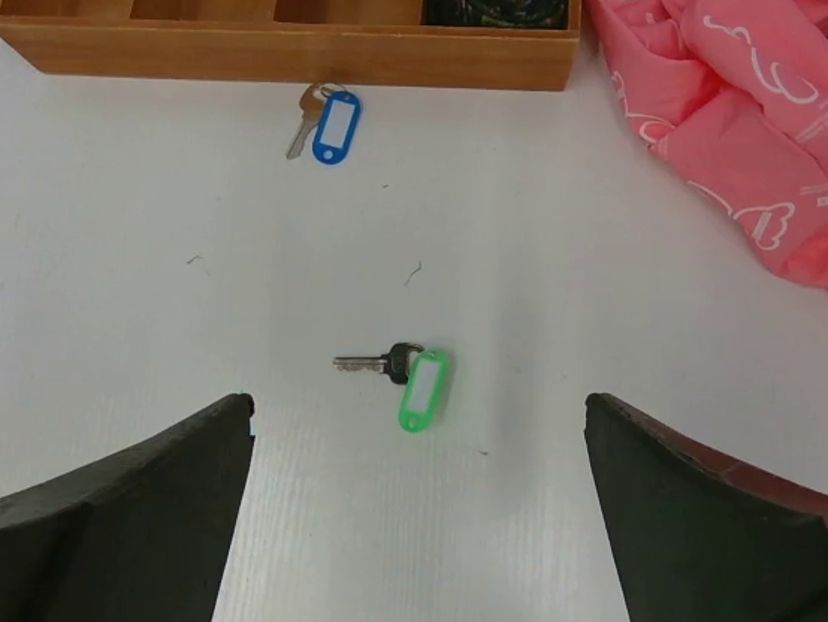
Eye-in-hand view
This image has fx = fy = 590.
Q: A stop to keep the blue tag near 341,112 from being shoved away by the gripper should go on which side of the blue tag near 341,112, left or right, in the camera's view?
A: Left.
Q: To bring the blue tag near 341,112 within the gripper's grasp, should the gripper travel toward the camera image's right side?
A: No.
